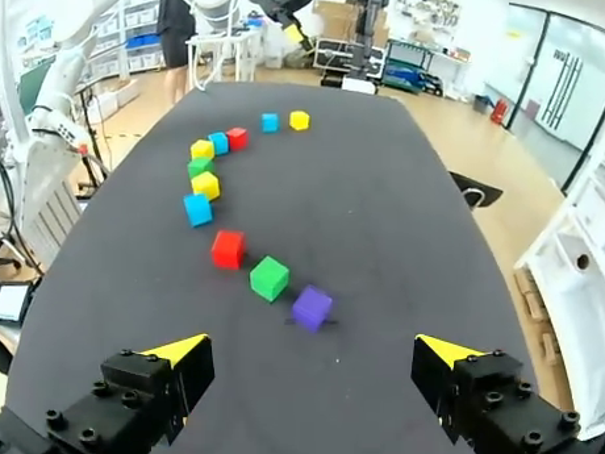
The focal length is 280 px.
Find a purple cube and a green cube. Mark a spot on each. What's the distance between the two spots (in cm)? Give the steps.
Purple cube: at (312, 307), depth ~ 26.2 cm
Green cube: at (268, 278), depth ~ 27.8 cm
Gap in the image plane ~ 5.2 cm
Depth gap = 27.8 - 26.2 = 1.6 cm
Distance = sqrt(gap in the image plane**2 + depth gap**2) = sqrt(5.2**2 + 1.6**2) = 5.4 cm
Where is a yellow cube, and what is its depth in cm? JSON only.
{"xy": [204, 184], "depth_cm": 36.7}
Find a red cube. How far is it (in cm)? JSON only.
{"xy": [228, 248], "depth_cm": 29.6}
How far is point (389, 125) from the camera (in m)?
0.645
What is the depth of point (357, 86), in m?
2.434
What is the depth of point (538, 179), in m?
2.399
